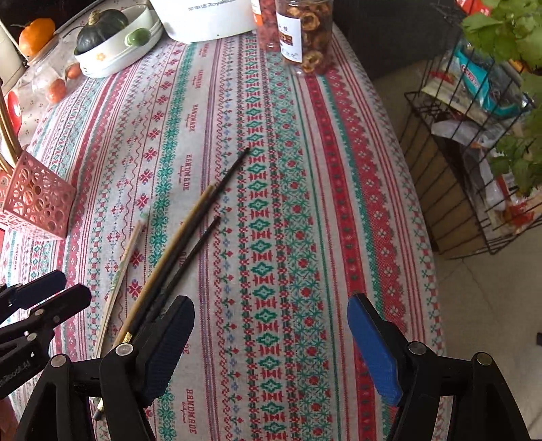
Q1. Which of these is closer to the viewer: the point at (236, 345) or the point at (248, 69)?
A1. The point at (236, 345).

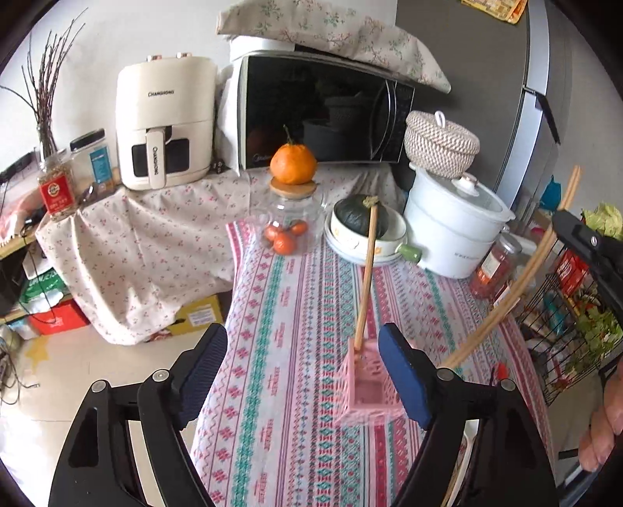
Q2. Which of these is closer to the viewer: the point at (447, 197) or the point at (230, 211)?
A2. The point at (447, 197).

